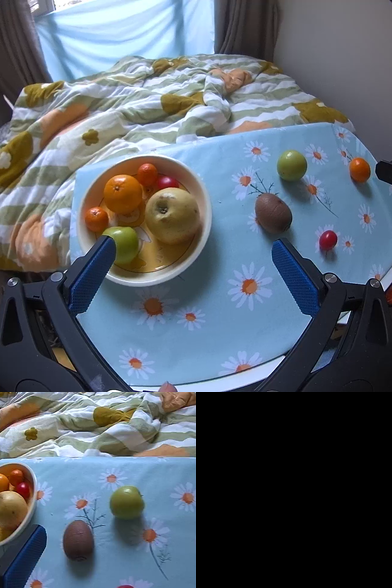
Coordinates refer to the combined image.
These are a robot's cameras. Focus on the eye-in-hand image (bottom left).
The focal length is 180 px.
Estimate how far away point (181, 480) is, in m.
0.330
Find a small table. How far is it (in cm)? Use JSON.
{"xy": [178, 470], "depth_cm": 34.6}
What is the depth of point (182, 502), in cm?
30.3
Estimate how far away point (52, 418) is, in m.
0.747
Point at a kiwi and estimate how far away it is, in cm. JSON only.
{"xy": [79, 540], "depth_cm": 24.5}
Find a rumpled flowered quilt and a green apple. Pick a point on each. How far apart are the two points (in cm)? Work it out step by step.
Rumpled flowered quilt: at (114, 417), depth ≈ 71.3 cm
Green apple: at (127, 502), depth ≈ 26.5 cm
Offset in the image plane ≈ 28.5 cm
Depth offset = 71.3 - 26.5 = 44.8 cm
Distance = √(offset in the image plane² + depth offset²) = √(28.5² + 44.8²) = 53.1 cm
